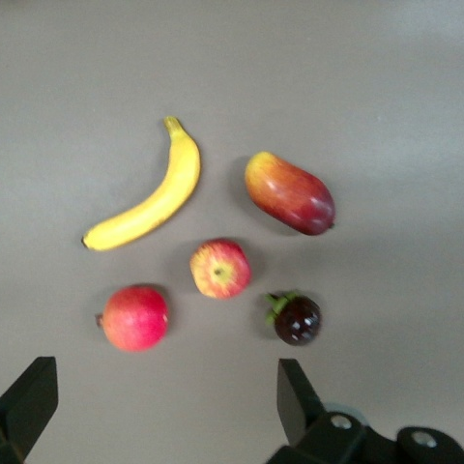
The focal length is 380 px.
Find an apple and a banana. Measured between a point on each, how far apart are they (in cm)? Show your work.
Apple: at (219, 268), depth ~ 41.9 cm
Banana: at (165, 199), depth ~ 44.2 cm
Difference in the image plane ~ 10.0 cm
Depth difference = 44.2 - 41.9 = 2.3 cm
Total distance = sqrt(difference in the image plane**2 + depth difference**2) = sqrt(10.0**2 + 2.3**2) = 10.3 cm
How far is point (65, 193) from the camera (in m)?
0.480
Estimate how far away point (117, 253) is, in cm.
48.7
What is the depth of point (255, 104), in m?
0.460
